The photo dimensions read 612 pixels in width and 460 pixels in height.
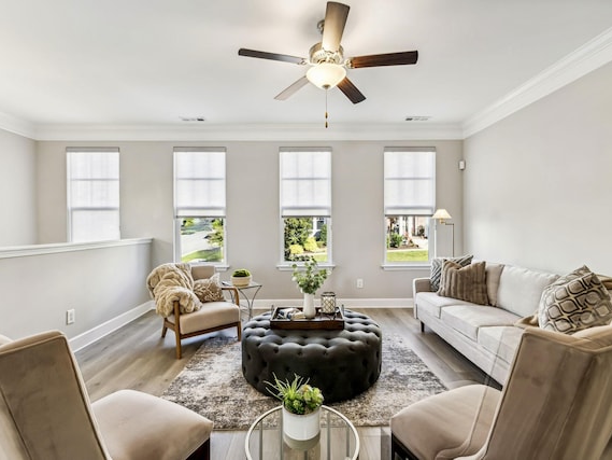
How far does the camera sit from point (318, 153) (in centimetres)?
476

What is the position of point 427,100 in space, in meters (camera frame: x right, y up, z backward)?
(1.52, 1.61, -3.76)

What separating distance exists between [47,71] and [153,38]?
1.43 metres

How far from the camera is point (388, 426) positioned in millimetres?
2032

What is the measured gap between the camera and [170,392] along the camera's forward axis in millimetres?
2443

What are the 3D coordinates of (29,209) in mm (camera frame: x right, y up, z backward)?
(-4179, 309, -4584)

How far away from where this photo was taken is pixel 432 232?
192 inches

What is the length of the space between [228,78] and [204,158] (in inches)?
72.2

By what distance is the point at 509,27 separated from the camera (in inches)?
91.9

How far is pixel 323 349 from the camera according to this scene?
2228 mm

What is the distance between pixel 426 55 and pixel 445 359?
2.90 metres

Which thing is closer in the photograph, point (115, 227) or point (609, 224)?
point (609, 224)

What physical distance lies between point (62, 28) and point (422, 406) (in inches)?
140

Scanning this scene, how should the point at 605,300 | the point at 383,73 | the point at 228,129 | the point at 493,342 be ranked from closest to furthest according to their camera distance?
1. the point at 605,300
2. the point at 493,342
3. the point at 383,73
4. the point at 228,129

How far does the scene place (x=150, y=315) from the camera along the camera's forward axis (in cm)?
448

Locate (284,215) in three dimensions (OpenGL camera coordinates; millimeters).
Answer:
(-341, 221, -4771)

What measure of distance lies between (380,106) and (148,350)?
157 inches

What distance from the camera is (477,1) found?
2.06 m

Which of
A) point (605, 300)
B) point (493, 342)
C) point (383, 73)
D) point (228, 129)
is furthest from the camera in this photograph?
point (228, 129)

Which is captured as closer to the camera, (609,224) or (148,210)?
(609,224)

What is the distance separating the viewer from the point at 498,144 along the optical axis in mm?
3950

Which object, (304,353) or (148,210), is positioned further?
(148,210)

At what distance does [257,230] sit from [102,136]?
9.17 feet
